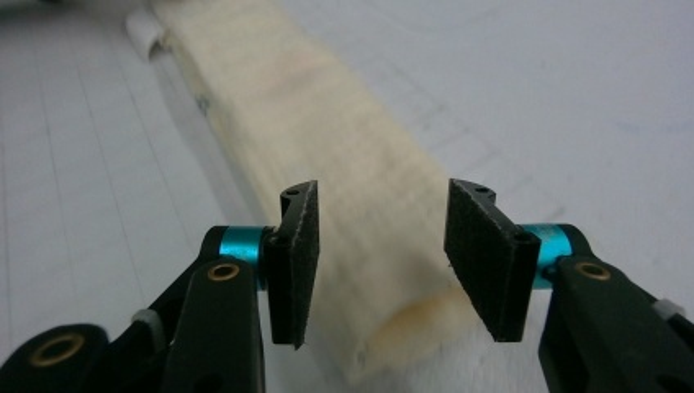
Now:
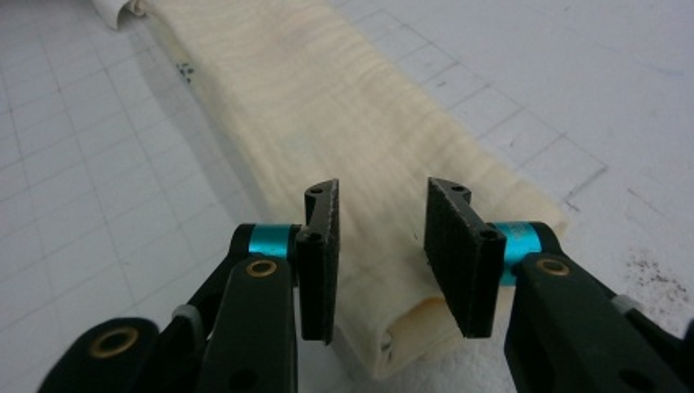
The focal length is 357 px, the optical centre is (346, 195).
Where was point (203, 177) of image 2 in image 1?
[212, 199]
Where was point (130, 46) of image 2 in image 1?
[155, 78]
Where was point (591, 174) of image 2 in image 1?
[550, 214]
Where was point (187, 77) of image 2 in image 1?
[204, 110]
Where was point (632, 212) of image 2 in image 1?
hidden
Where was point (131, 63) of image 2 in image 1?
[155, 93]
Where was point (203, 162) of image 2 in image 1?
[213, 186]
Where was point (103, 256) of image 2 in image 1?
[121, 264]
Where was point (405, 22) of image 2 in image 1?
[399, 69]
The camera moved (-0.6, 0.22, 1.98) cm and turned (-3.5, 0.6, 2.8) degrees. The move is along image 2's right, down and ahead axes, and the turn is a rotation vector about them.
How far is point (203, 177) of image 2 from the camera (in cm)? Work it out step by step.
Same point in image 1: (212, 199)
Lens distortion: small
Without the rotation = (212, 199) rotated by (3.5, -0.6, -2.8) degrees = (207, 184)
Shift in y = 184 − 177 = 7 px, too small to triangulate
Depth by eye ≈ 14.4 cm
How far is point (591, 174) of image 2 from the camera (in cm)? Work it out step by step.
Same point in image 1: (550, 214)
Lens distortion: small
Without the rotation = (550, 214) rotated by (3.5, -0.6, -2.8) degrees = (545, 182)
Shift in x = 545 − 591 = -46 px
Pixels from centre = 545 − 346 = 199 px
Depth = (focal length × move right − pixels from centre × move ahead) ÷ shift = (357 × (-0.6) − 199 × 1.98) ÷ (-46) = (-214.2 − 394.02) ÷ (-46) = -608.22 ÷ (-46) = 13.2 cm
